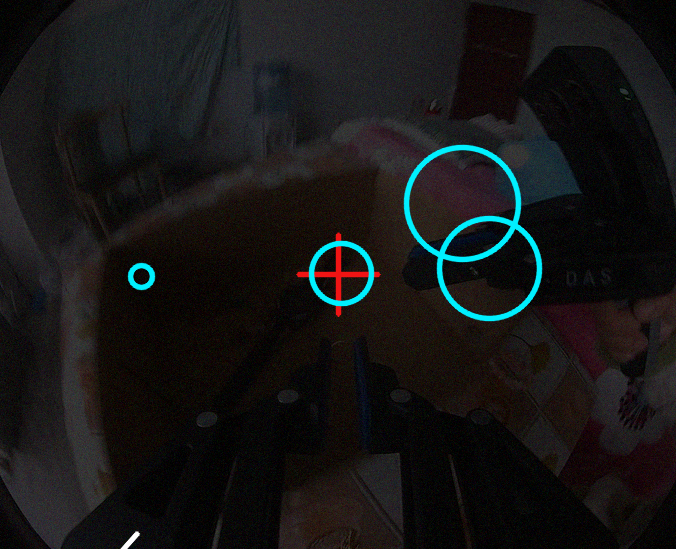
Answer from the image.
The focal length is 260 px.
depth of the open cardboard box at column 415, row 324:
27 cm
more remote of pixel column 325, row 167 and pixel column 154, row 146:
pixel column 154, row 146
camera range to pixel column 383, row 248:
33 cm
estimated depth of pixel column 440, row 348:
25 cm
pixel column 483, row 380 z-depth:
22 cm
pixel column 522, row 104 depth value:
159 cm
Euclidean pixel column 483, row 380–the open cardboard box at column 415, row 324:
10 cm
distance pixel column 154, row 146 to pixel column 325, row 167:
149 cm
